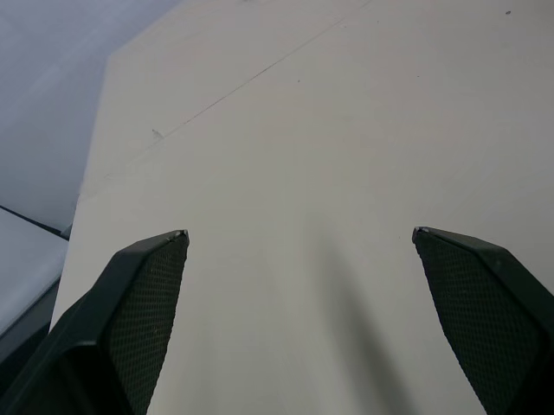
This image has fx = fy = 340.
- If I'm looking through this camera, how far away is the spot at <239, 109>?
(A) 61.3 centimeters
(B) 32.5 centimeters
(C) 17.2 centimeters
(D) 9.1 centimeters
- B
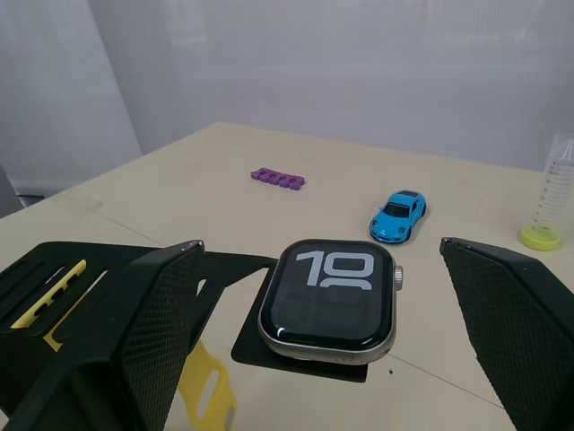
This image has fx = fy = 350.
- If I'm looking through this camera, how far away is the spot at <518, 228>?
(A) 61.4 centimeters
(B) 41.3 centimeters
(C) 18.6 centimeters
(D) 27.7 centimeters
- B
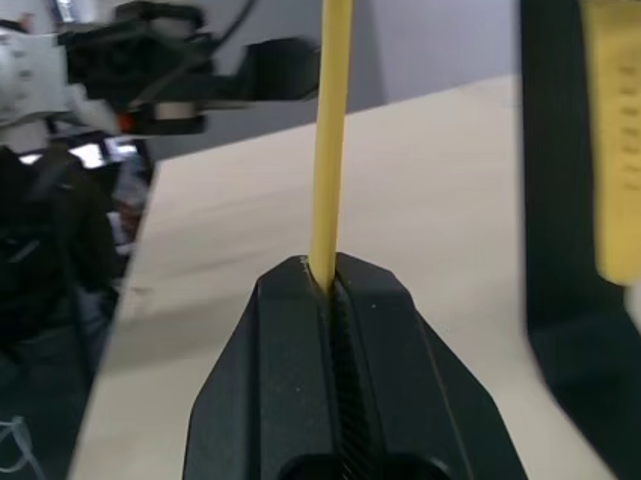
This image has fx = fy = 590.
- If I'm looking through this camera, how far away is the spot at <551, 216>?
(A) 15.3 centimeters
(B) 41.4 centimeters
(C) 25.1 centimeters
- C
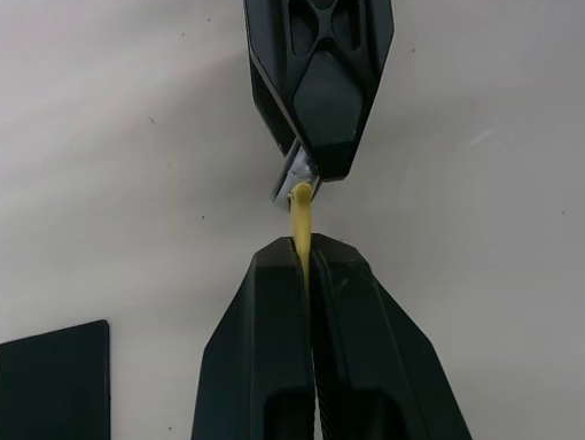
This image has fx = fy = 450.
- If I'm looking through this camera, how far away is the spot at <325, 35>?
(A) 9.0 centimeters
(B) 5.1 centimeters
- A
